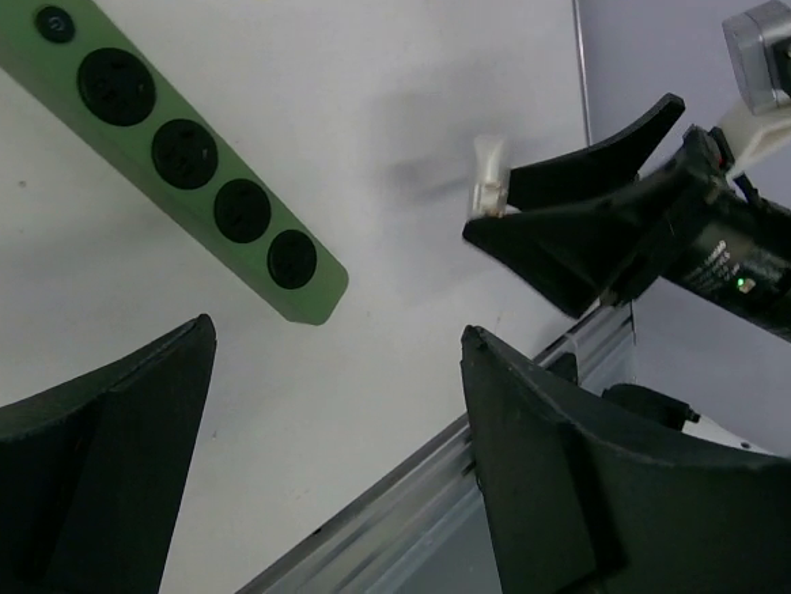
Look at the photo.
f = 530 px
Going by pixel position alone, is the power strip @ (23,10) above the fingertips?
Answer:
yes
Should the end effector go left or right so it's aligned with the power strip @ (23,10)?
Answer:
left
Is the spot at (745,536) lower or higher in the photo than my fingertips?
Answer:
lower
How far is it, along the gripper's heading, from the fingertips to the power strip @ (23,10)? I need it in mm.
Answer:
150 millimeters
